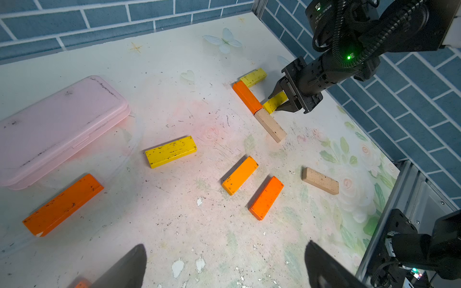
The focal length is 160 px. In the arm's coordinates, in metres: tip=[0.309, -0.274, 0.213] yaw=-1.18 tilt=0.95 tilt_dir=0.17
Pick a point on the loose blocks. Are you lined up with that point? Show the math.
Loose blocks: pixel (170, 151)
Where the gripper would land if lowered vertically: (190, 239)
Gap right in the picture ≈ -0.051 m
Gap up in the picture ≈ 0.134 m
Picture right, in the arm's axes = (cos(yaw), sin(yaw)) = (cos(-1.18), sin(-1.18)) = (0.381, -0.925)
Picture up, in the arm's axes = (-sin(yaw), cos(yaw)) = (0.925, 0.381)
Move = gap right · picture right + gap up · picture up = -0.051 · (0.381, -0.925) + 0.134 · (0.925, 0.381) = (0.105, 0.098) m
New position = tip + move = (0.309, -0.274) + (0.105, 0.098) = (0.414, -0.176) m
Length of the move = √(0.105² + 0.098²) = 0.144 m
Lined up (within 0.02 m)? 0.144 ≥ 0.02, so no
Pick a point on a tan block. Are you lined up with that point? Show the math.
Tan block: pixel (270, 125)
Where the gripper would land if lowered vertically: (190, 239)
Gap right in the picture ≈ 0.164 m
Gap up in the picture ≈ 0.225 m
Picture right, in the arm's axes = (cos(yaw), sin(yaw)) = (cos(-1.18), sin(-1.18)) = (0.381, -0.925)
Picture up, in the arm's axes = (-sin(yaw), cos(yaw)) = (0.925, 0.381)
Move = gap right · picture right + gap up · picture up = 0.164 · (0.381, -0.925) + 0.225 · (0.925, 0.381) = (0.271, -0.066) m
New position = tip + move = (0.309, -0.274) + (0.271, -0.066) = (0.580, -0.340) m
Length of the move = √(0.271² + (-0.066)²) = 0.279 m
Lined up (within 0.02 m)? 0.279 ≥ 0.02, so no
